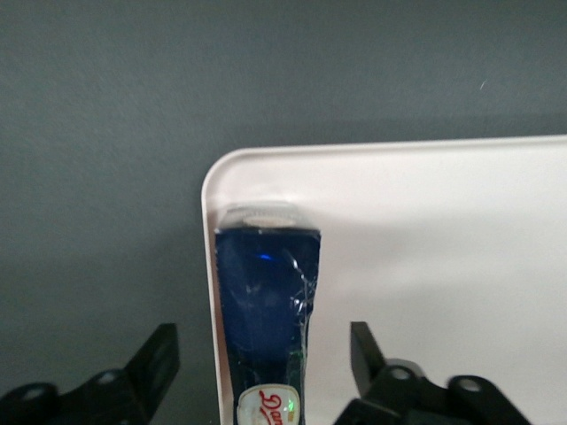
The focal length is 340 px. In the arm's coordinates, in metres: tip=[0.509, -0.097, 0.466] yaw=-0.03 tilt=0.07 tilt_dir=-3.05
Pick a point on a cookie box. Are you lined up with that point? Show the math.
Cookie box: pixel (266, 283)
Going straight down, the gripper lands at: (260, 327)
Gap right in the picture: about 0.004 m
Gap up in the picture: about 0.024 m
Picture right, in the arm's axes = (cos(yaw), sin(yaw)) = (cos(-0.03), sin(-0.03)) = (1.000, -0.030)
Picture up, in the arm's axes = (-sin(yaw), cos(yaw)) = (0.030, 1.000)
Move = gap right * picture right + gap up * picture up = 0.004 * (1.000, -0.030) + 0.024 * (0.030, 1.000) = (0.005, 0.024) m
Goal = tip + move = (0.509, -0.097) + (0.005, 0.024) = (0.514, -0.073) m
Distance to move = sqrt(0.005^2 + 0.024^2) = 0.025 m
Lined up (within 0.02 m)? 0.025 >= 0.02, so no
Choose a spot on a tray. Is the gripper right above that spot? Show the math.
Tray: pixel (425, 230)
Going straight down, the gripper lands at: (260, 327)
Gap right in the picture: about 0.087 m
Gap up in the picture: about 0.039 m
Picture right, in the arm's axes = (cos(yaw), sin(yaw)) = (cos(-0.03), sin(-0.03)) = (1.000, -0.030)
Picture up, in the arm's axes = (-sin(yaw), cos(yaw)) = (0.030, 1.000)
Move = gap right * picture right + gap up * picture up = 0.087 * (1.000, -0.030) + 0.039 * (0.030, 1.000) = (0.088, 0.036) m
Goal = tip + move = (0.509, -0.097) + (0.088, 0.036) = (0.597, -0.061) m
Distance to move = sqrt(0.088^2 + 0.036^2) = 0.095 m
Lined up (within 0.02 m)? 0.095 >= 0.02, so no
